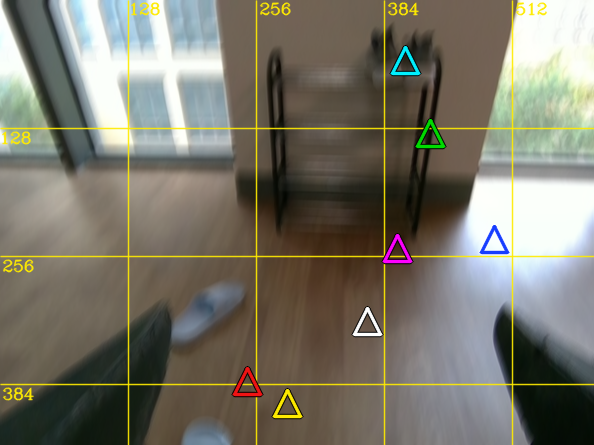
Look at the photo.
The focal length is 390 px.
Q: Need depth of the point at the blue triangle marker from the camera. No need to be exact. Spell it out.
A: one thousand two hundred seventy millimetres
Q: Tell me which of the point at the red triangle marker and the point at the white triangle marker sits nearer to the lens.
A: the point at the red triangle marker
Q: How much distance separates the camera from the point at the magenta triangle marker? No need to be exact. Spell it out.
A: one thousand two hundred twenty-four millimetres
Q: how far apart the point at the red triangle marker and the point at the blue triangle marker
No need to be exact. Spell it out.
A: nine hundred twenty-four millimetres
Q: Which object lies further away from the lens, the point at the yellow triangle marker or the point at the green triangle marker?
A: the point at the green triangle marker
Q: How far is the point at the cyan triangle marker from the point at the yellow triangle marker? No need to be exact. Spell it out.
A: nine hundred forty-two millimetres
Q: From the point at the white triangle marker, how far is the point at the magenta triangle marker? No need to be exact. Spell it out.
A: three hundred thirty-eight millimetres
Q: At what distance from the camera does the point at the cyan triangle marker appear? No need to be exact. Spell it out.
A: one thousand ninety-seven millimetres
